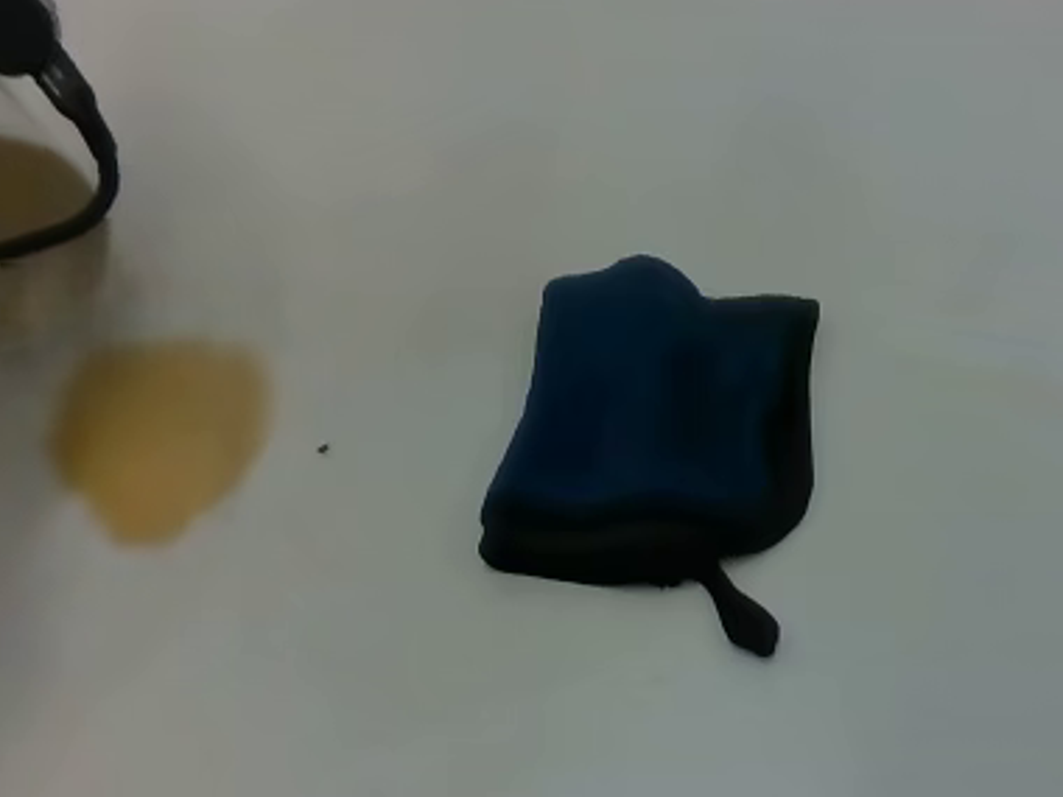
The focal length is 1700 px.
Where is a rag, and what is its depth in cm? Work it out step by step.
Pixel: (650, 437)
Opposite edges: (523, 407), (812, 485)
Size in the image = √((812 - 523)² + (485 - 407)²) = 299 px
Actual size ≈ 10.2 cm
Depth = focal length × actual size / size in the image = 1700 × 10.2 / 299 = 58.0 cm
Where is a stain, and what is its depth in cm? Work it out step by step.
Pixel: (158, 437)
Opposite edges: (54, 443), (261, 443)
Size in the image = 261 - 54 = 207 px
Actual size ≈ 7.4 cm
Depth = focal length × actual size / size in the image = 1700 × 7.4 / 207 = 60.8 cm
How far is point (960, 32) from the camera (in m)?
0.68
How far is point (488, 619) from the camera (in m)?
0.55
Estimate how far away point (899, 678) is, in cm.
52.3
